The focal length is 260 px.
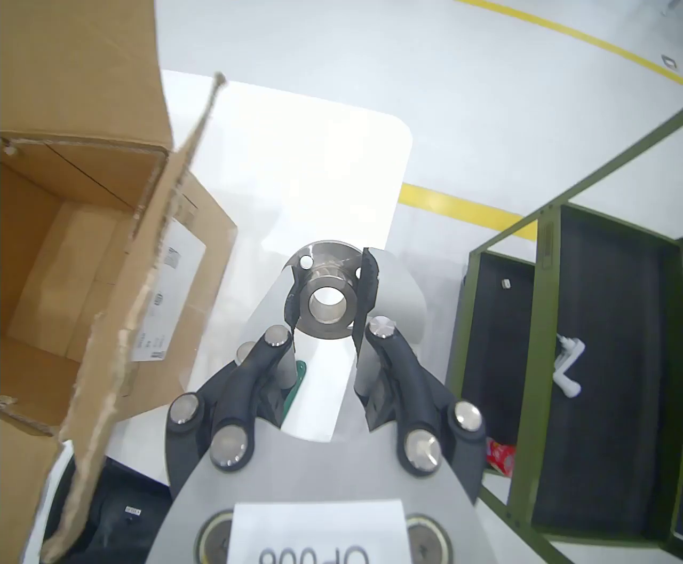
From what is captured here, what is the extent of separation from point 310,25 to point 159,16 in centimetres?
90.7

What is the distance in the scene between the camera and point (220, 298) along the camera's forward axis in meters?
0.340

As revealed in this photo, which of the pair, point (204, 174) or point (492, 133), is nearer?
point (204, 174)

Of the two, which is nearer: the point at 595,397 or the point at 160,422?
the point at 160,422

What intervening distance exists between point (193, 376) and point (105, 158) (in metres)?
0.259

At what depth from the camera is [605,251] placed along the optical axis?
1.758 ft

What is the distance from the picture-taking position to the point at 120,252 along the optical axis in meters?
0.357

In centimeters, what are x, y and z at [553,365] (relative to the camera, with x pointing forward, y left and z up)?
(44.5, -40.3, -17.6)

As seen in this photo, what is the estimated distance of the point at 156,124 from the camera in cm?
20.4

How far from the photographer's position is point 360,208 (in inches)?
14.70

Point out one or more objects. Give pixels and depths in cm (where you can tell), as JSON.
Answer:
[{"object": "metal flanged bushing", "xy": [320, 260]}, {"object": "green bin", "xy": [586, 347], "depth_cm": 49.0}]

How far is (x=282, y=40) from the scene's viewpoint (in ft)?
4.288

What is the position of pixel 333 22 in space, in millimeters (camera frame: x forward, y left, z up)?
(1351, 4, 1377)

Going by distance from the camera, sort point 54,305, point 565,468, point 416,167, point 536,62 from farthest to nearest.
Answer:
point 536,62 > point 416,167 > point 565,468 > point 54,305

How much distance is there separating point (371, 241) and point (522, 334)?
28.07 inches

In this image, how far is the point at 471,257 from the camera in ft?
2.805

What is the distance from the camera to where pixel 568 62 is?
4.350ft

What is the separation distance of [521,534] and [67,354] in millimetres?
754
